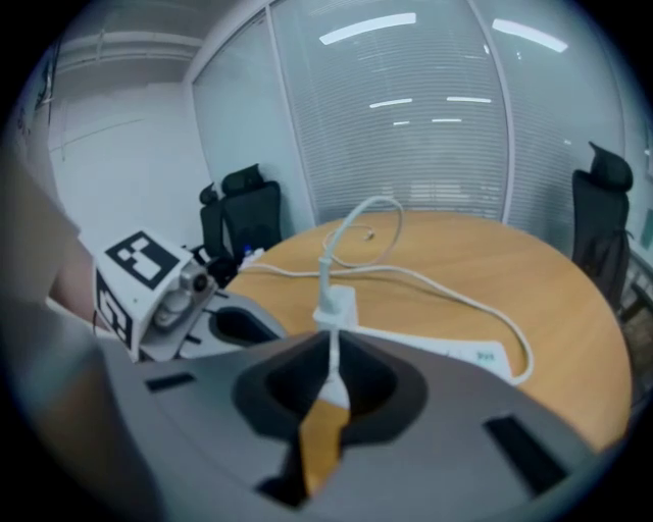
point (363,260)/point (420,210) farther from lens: Point (420,210).
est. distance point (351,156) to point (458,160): 507 mm.
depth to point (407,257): 342 mm.
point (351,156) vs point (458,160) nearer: Point (458,160).
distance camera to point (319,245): 494 mm.
